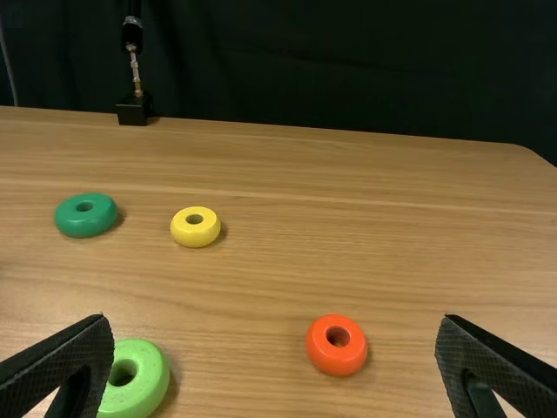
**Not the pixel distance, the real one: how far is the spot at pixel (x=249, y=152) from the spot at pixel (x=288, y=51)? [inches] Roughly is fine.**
About 10 in.

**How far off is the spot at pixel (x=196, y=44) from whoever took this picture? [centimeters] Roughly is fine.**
64 cm or so.

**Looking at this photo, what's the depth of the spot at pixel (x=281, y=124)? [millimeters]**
Close to 702 mm.

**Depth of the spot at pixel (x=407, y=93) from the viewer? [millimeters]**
I'd estimate 644 mm.

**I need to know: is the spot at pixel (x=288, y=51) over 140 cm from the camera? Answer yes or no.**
no

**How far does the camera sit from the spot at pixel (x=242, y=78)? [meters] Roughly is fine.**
Somewhere near 0.66 m.

